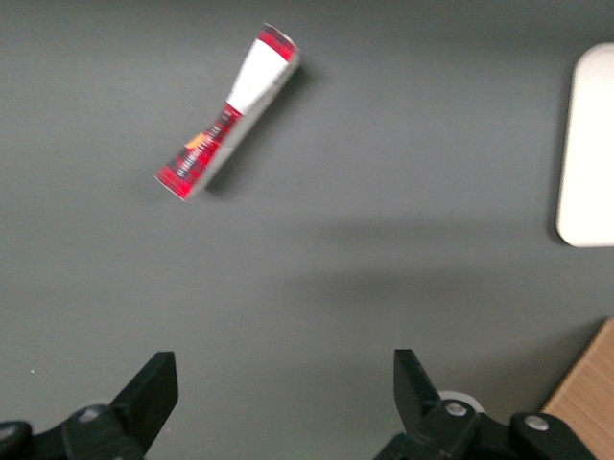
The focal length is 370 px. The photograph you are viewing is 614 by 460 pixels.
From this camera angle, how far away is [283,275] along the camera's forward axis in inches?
21.75

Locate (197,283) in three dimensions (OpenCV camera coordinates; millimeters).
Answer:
(-169, 72, 556)

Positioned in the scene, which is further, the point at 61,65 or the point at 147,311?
the point at 147,311

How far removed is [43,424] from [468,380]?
703 millimetres

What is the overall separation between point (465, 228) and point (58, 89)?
23.26 inches

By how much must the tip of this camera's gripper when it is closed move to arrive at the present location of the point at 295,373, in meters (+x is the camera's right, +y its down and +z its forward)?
(-0.012, 0.168, 0.427)

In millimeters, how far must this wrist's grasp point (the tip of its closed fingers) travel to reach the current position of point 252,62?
330

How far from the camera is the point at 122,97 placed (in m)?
0.495

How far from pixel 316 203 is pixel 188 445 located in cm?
46.5

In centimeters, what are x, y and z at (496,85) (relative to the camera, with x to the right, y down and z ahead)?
(24.6, -19.8, 48.9)

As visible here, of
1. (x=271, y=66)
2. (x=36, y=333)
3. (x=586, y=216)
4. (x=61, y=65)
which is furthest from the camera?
(x=36, y=333)

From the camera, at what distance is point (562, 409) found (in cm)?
56.3

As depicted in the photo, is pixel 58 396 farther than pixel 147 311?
Yes

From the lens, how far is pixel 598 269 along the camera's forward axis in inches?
21.51

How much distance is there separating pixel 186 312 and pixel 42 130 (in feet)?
1.056

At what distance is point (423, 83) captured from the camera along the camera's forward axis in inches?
19.25

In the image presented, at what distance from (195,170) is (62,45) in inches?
10.52

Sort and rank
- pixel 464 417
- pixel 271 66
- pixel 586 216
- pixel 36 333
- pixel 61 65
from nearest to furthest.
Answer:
pixel 464 417, pixel 271 66, pixel 61 65, pixel 586 216, pixel 36 333

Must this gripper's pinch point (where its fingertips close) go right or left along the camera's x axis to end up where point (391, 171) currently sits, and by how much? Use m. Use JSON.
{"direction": "right", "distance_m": 0.126}

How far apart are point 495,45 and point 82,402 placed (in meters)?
0.815

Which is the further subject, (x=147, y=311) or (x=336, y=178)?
(x=147, y=311)

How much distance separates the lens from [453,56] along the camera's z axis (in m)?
0.481

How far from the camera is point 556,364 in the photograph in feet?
1.915

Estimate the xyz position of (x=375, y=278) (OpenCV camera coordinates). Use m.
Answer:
(0.097, 0.064, 0.552)

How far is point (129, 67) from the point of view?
1.595 feet

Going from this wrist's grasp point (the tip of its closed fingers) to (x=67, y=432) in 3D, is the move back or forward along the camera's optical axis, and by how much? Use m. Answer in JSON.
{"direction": "back", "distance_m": 0.067}

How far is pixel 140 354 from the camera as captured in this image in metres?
0.585
